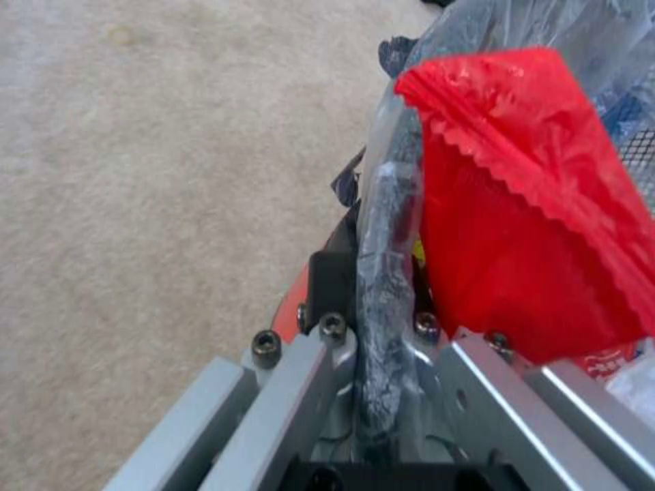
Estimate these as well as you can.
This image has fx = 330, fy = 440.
camera-nearest of the point at (32, 356) and the point at (177, 217) - The point at (32, 356)
the point at (73, 303) distance from viewpoint - 319 mm
estimated depth of the point at (177, 330) - 338 mm
the point at (40, 383) depth from viewpoint - 287 mm
